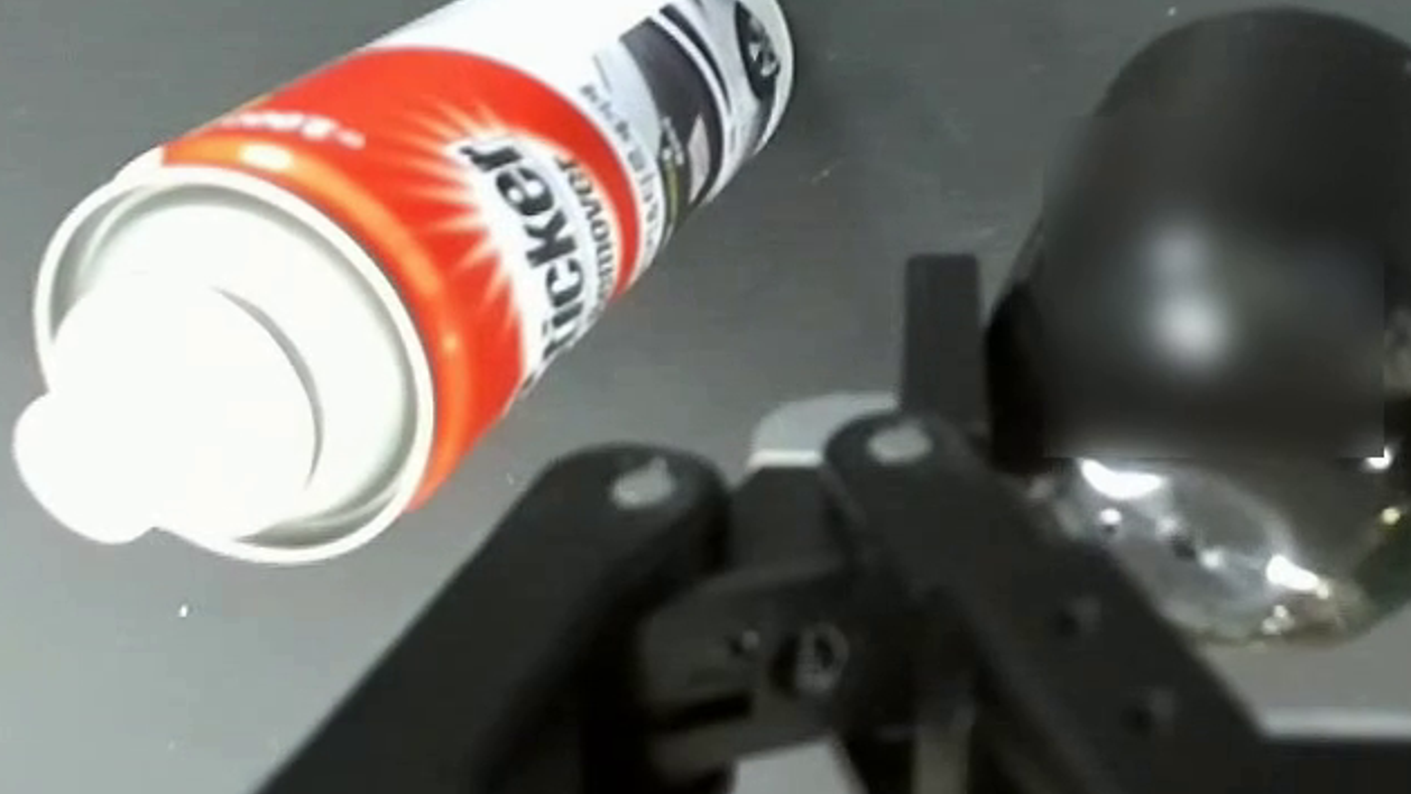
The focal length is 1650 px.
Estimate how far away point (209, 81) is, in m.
0.351
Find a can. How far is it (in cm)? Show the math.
Position in the image: (467, 214)
Edges: (317, 70), (492, 424)
Apparent size = √((492 - 317)² + (424 - 70)²) = 395 px
Real size ≈ 5.1 cm
Distance from the camera = focal length × real size / apparent size = 1650 × 5.1 / 395 = 21.3 cm
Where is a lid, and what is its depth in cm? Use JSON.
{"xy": [1268, 261], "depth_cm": 15.1}
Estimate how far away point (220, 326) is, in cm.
18.1
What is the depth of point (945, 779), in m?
0.103
